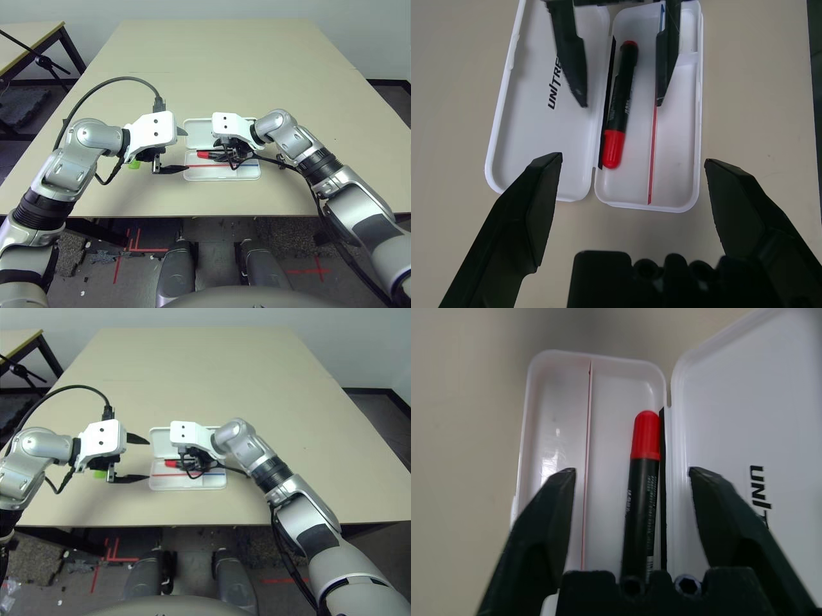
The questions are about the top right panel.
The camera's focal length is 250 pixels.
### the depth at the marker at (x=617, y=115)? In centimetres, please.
22.6 cm

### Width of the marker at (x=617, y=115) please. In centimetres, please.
1.8 cm

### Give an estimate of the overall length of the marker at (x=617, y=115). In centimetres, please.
12.4 cm

